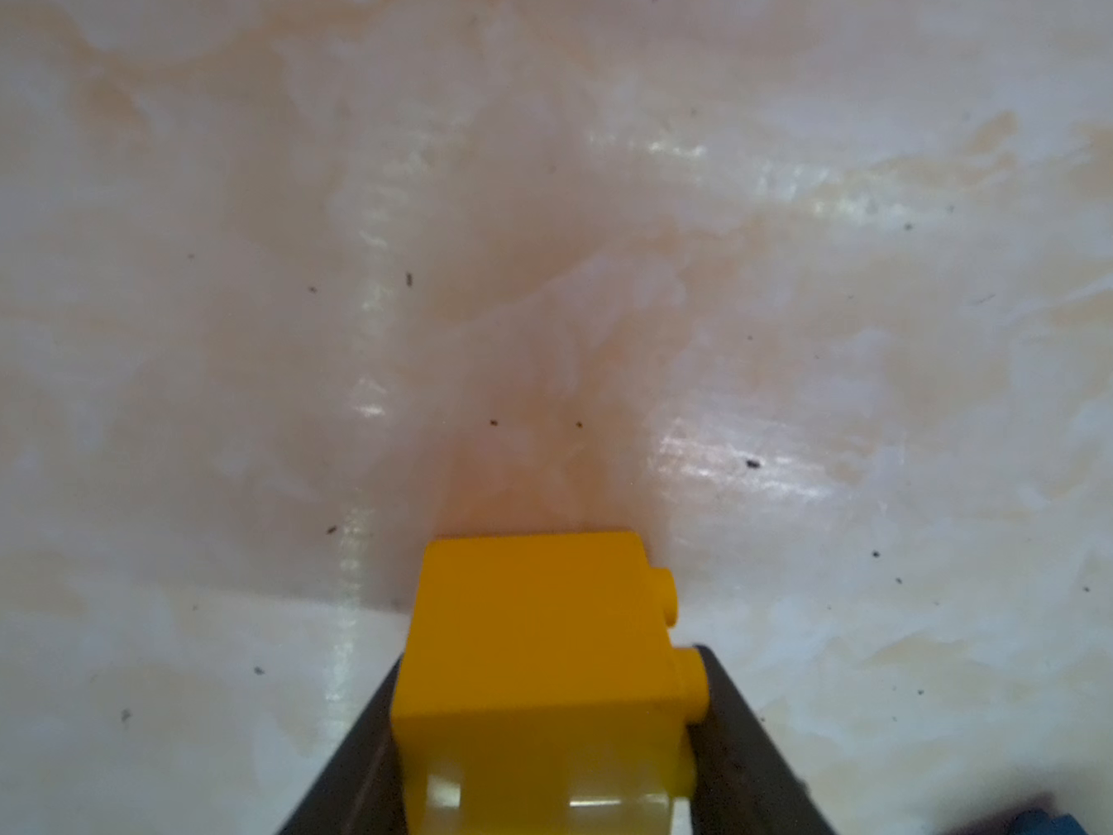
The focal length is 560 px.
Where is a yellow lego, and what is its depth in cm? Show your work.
Position in the image: (552, 698)
Edge pixels: (392, 703), (707, 689)
Span in the image = sqrt((707 - 392)^2 + (703 - 689)^2) = 315 px
Real span: about 4.3 cm
Distance = focal length * real span / span in the image = 560 * 4.3 / 315 = 7.6 cm
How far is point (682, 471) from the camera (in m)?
0.099
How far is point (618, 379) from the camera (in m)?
0.092
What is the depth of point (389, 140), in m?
0.078
